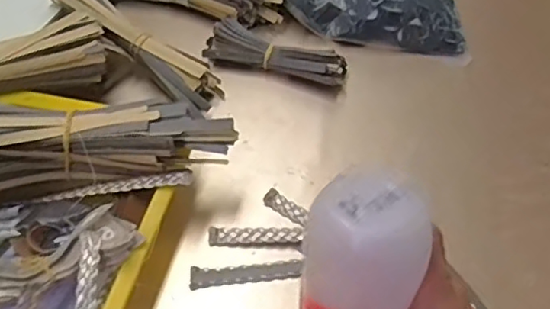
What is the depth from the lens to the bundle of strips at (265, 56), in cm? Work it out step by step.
Edge pixels: (208, 39), (346, 69)
Actual span across the view ≈ 14.5 cm
Apparent span = √((346 − 208)² + (69 − 39)²) = 141 px
Focal length ≈ 590 px
Distance = focal length × actual span ÷ apparent span = 590 × 14.5 ÷ 141 = 60.7 cm
